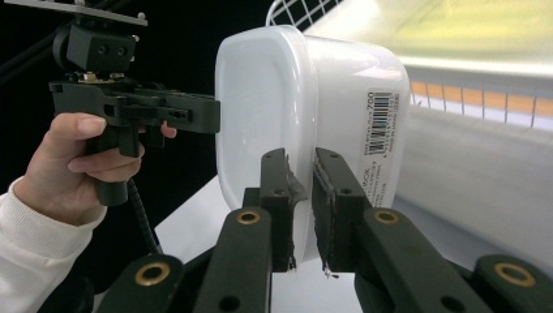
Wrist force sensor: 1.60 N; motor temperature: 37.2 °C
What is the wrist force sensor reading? The wrist force sensor reads 1.60 N.
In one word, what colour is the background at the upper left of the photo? Black
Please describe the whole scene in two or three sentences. A black two-fingered gripper in the foreground is at a white plastic container that has a barcode label on its side. On the left, a hand coming out of a white sleeve holds another black device by its grip, with its tip up against the container. The background is dark on the left, with pale surfaces and white wire bars on the right.
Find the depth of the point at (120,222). ~1.226m.
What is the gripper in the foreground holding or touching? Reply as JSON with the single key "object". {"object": "white plastic container"}
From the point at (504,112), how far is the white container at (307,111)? ~0.365m.
